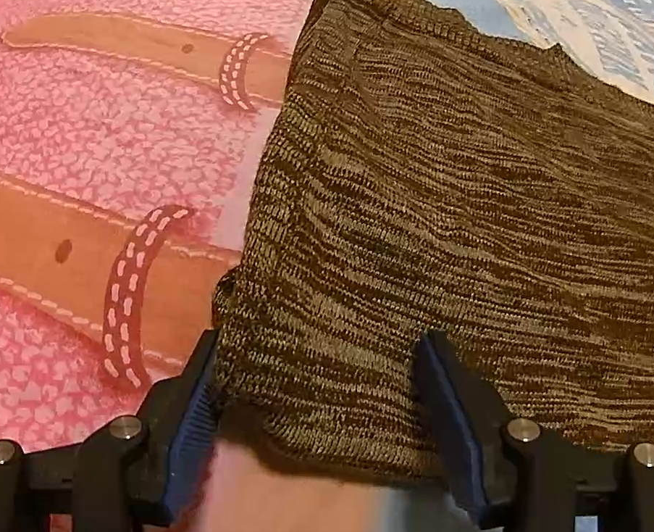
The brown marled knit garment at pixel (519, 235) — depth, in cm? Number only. 15.0
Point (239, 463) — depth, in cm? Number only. 10.8
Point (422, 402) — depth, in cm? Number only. 11.2
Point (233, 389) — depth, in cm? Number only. 10.7
